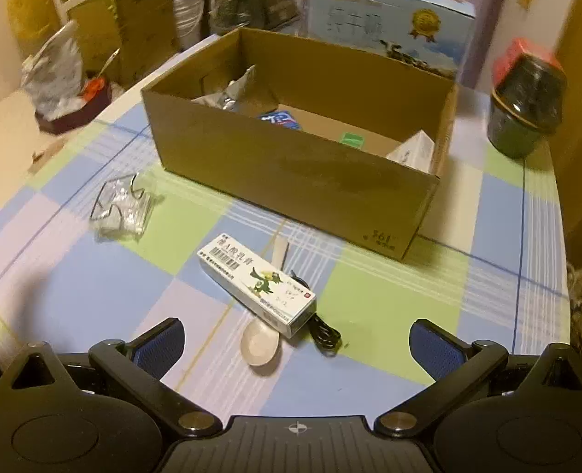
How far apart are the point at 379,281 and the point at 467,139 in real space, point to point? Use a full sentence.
A string stretched from the point at 379,281 to the point at 467,139 would measure 33.3 cm.
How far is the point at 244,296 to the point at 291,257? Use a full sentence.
In the real scene, the point at 244,296 and the point at 291,257 are separated by 8.2 cm, point to point.
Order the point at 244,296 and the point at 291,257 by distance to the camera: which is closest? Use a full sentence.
Out of the point at 244,296 and the point at 291,257, closest to the camera is the point at 244,296.
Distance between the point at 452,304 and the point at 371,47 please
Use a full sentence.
From the point at 452,304 to the point at 371,47 it is 42.8 cm.
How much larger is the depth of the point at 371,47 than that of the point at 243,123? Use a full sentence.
Along the viewing axis, the point at 371,47 lies beyond the point at 243,123 by 19.1 cm.
